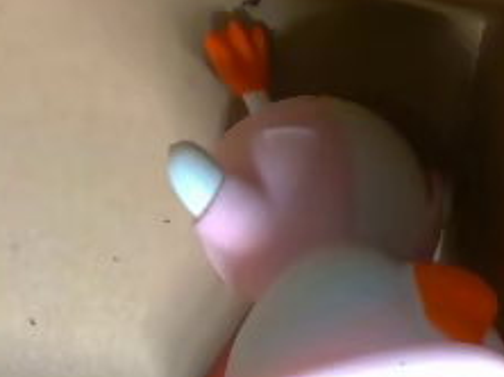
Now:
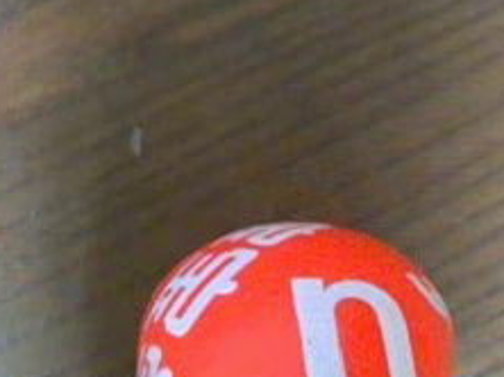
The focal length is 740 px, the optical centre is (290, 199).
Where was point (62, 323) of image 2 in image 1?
out of view
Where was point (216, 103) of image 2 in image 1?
out of view
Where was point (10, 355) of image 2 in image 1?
out of view
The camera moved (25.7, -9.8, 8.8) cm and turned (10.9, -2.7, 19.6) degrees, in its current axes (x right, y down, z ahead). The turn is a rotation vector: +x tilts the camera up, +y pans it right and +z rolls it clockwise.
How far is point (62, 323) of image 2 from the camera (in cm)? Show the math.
Same point in image 1: out of view, so can't triangulate
Estimated depth: about 12.1 cm
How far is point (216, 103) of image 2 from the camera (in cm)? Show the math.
Same point in image 1: out of view, so can't triangulate
Estimated depth: about 12.3 cm
